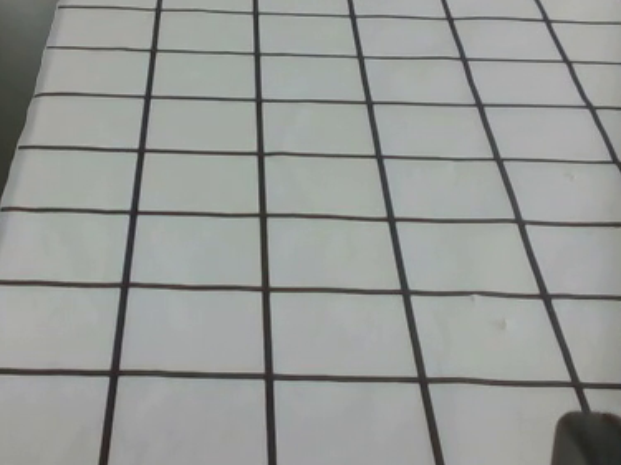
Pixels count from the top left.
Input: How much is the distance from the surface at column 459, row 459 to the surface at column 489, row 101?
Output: 181 mm
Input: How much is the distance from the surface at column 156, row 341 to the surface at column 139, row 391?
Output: 20 mm
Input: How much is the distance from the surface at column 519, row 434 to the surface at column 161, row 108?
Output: 190 mm
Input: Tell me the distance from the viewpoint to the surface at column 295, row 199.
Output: 362 mm
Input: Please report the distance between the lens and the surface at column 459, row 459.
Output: 286 mm
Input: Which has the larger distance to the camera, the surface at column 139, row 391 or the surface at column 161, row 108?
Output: the surface at column 161, row 108
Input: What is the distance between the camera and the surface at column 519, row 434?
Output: 295 mm
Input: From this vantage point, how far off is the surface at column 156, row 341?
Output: 306 mm
